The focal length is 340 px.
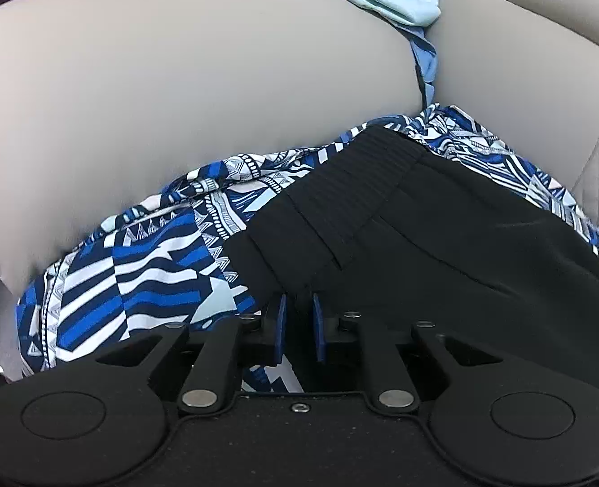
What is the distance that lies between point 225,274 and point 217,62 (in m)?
0.16

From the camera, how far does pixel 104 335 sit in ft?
0.48

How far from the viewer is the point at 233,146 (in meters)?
0.23

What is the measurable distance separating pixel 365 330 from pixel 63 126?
0.20 m

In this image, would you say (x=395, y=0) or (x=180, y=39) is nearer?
(x=180, y=39)

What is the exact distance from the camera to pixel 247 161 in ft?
0.76

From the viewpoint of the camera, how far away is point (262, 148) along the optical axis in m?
0.25

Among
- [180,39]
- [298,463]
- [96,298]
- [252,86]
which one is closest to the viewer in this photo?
[298,463]

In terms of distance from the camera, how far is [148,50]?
0.618 feet

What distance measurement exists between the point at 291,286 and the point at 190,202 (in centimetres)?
9.8

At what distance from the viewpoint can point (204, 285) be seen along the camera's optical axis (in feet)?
0.57

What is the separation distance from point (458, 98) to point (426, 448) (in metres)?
0.47

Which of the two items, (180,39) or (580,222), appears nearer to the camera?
(180,39)

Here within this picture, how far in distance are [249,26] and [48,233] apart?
0.22m

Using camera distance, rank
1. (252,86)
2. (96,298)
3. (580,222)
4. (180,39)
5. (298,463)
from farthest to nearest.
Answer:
(580,222) → (252,86) → (180,39) → (96,298) → (298,463)

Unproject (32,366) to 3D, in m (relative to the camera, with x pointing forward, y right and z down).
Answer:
(0.141, -0.156, 0.075)

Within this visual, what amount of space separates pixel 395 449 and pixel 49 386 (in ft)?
0.23

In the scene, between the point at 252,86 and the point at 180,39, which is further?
the point at 252,86

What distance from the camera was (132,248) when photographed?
0.19 metres

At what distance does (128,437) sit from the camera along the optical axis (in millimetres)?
47

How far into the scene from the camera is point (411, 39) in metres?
0.38

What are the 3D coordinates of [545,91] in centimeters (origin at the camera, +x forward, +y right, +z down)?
(31.4, 31.7, -18.9)

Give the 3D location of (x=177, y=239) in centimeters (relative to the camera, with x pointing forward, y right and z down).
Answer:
(19.0, -7.2, -0.2)
